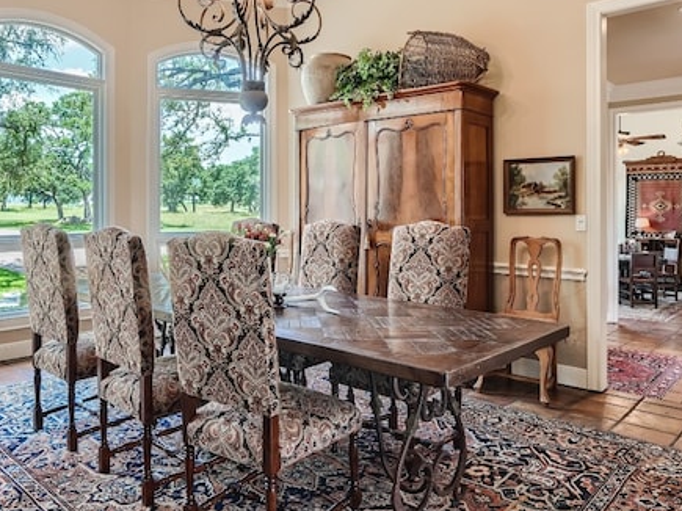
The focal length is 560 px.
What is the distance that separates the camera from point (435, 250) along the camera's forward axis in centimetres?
310

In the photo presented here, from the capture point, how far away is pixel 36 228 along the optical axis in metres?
2.74

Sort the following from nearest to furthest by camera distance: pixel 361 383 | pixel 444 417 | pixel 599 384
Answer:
1. pixel 361 383
2. pixel 444 417
3. pixel 599 384

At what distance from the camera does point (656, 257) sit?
816 cm

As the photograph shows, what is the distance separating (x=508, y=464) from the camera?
2.83 meters

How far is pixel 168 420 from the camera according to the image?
3.28 metres

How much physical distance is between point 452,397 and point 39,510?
177 centimetres

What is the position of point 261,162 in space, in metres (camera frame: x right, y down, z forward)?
(-0.83, -0.96, 5.69)

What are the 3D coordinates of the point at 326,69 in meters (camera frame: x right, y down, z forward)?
(-0.12, -1.56, 4.66)

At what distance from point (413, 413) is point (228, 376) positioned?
0.74 metres

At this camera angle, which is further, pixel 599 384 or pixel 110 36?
pixel 110 36

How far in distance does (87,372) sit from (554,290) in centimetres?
302

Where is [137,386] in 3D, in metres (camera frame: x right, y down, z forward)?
(-0.87, 0.55, 2.35)

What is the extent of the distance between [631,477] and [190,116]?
4.45 metres

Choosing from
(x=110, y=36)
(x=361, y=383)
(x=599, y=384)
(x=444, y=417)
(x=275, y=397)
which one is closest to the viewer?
(x=275, y=397)

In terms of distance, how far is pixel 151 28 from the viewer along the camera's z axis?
5.01 meters

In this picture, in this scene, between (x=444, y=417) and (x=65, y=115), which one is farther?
(x=65, y=115)

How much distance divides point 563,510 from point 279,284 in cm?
157

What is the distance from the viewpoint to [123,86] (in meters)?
4.90

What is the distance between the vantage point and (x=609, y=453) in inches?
119

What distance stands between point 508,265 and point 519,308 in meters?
0.32

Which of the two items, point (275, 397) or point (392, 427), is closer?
point (275, 397)

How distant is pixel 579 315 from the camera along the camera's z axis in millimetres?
4056
